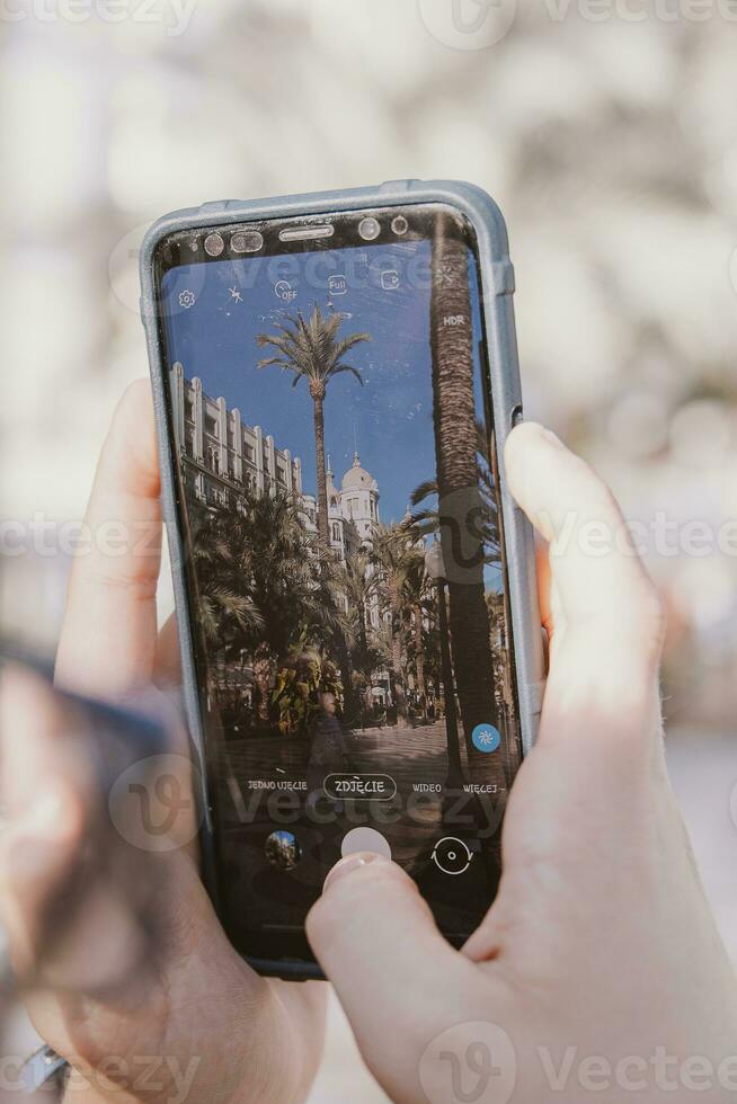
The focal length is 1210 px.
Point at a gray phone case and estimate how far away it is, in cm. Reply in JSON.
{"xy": [500, 400], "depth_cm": 22.5}
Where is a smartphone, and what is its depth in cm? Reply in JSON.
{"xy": [344, 542], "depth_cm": 24.1}
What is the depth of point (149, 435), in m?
0.25
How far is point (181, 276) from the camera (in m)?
0.24
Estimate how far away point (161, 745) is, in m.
0.25
